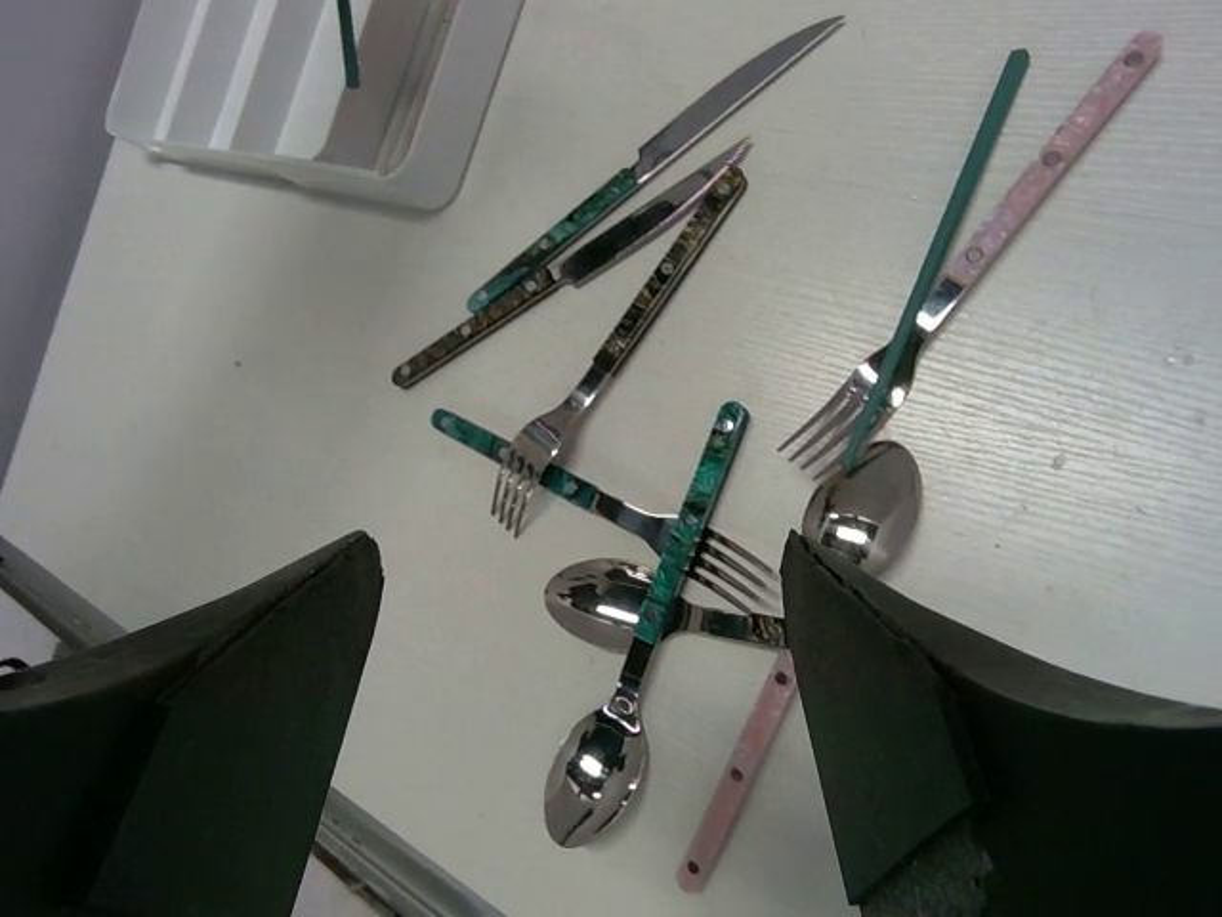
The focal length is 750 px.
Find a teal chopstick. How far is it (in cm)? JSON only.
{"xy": [1016, 65], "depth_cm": 31.0}
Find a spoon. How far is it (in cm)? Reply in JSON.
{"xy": [596, 597], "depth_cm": 34.2}
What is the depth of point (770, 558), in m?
0.330
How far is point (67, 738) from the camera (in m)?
0.063
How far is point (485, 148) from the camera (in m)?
0.438
